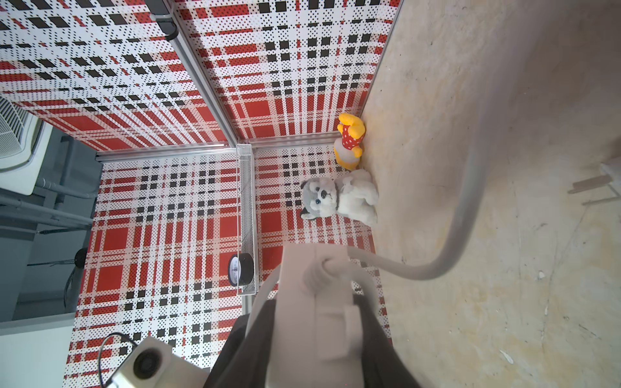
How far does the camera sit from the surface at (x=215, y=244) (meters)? 0.748 m.
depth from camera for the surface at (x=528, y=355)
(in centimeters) 23.5 cm.
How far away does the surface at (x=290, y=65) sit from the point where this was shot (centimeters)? 58.0 cm.
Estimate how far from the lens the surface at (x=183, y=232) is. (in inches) 29.7 in.
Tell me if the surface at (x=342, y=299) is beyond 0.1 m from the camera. No.
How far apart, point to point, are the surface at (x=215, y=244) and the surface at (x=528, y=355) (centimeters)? 76.6 cm.
